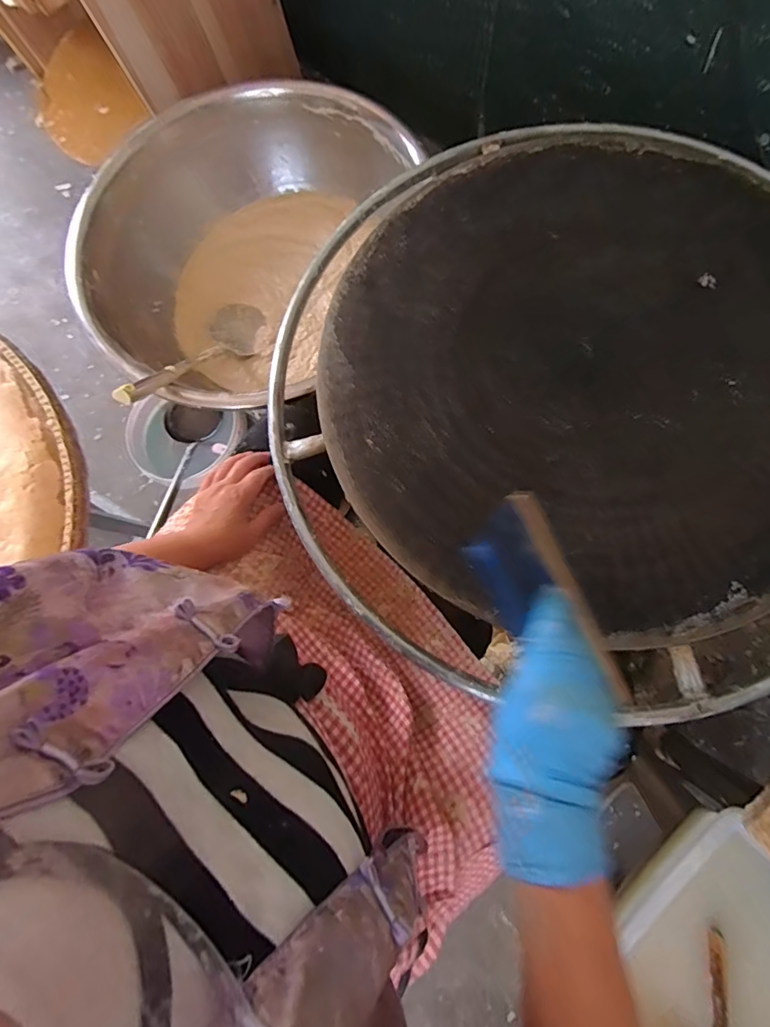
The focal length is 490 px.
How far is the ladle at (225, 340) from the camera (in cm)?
80.1
